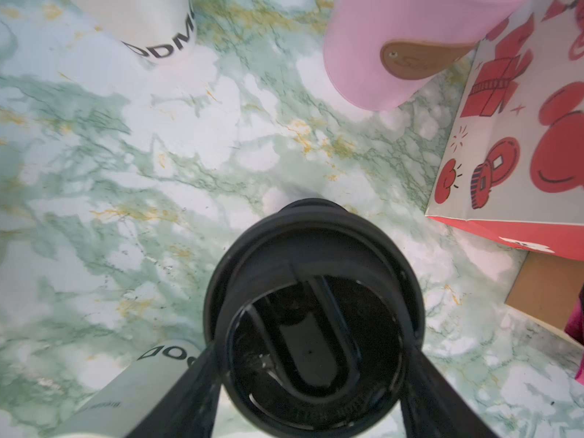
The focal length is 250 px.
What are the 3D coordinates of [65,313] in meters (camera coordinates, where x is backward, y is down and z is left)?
(-0.237, 0.080, 0.204)

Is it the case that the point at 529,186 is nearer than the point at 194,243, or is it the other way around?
the point at 529,186

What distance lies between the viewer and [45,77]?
0.736 feet

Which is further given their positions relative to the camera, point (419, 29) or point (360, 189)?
point (360, 189)

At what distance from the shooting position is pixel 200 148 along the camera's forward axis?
23.3 cm

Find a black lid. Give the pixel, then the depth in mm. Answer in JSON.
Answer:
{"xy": [315, 352], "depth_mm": 83}

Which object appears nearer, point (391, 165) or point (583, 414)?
point (391, 165)

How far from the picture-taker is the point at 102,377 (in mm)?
242

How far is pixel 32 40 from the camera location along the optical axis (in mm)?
222

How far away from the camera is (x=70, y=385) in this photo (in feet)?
0.791

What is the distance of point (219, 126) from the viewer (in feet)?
0.761

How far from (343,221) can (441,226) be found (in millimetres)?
208

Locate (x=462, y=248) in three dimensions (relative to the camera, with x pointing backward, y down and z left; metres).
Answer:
(-0.248, 0.029, -0.180)

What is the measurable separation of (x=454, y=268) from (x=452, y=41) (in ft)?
0.665

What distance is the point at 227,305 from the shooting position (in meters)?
0.083

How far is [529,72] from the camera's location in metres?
0.161

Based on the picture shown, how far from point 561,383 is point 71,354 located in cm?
50.9
